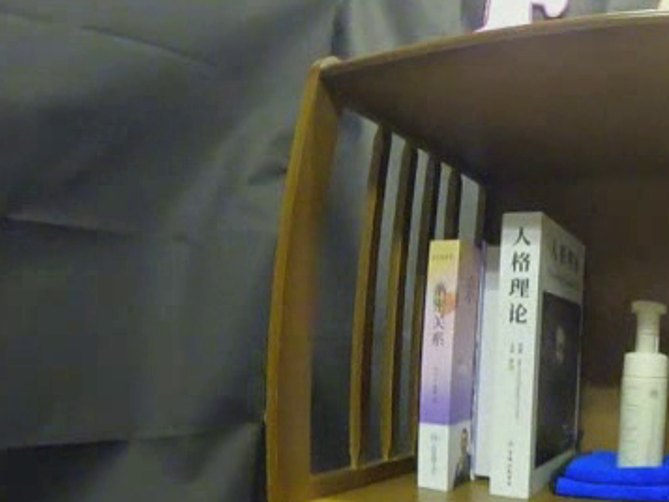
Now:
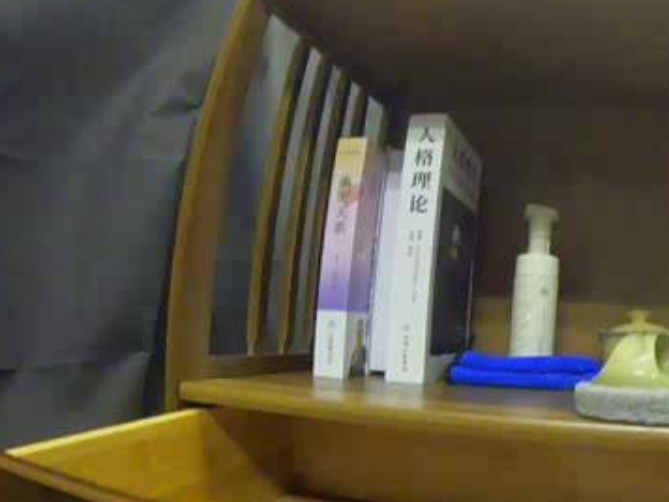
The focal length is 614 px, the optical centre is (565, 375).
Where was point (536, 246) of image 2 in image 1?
[645, 344]
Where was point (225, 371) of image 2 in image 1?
[328, 489]
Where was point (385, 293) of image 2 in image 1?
[487, 404]
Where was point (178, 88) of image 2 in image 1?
[272, 152]
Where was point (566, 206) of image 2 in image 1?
out of view
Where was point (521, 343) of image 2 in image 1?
[630, 448]
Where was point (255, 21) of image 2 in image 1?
[326, 115]
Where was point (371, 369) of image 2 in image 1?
[477, 476]
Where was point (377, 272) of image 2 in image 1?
[479, 381]
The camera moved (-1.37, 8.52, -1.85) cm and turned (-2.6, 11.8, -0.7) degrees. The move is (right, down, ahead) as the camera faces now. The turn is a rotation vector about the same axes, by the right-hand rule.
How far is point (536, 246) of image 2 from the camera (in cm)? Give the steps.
Match in image 1: (645, 344)
Lens distortion: too large to triangulate
Estimated depth ≈ 60.4 cm
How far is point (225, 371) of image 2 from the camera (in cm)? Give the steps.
Match in image 1: (328, 489)
Lens distortion: too large to triangulate
Estimated depth ≈ 43.4 cm
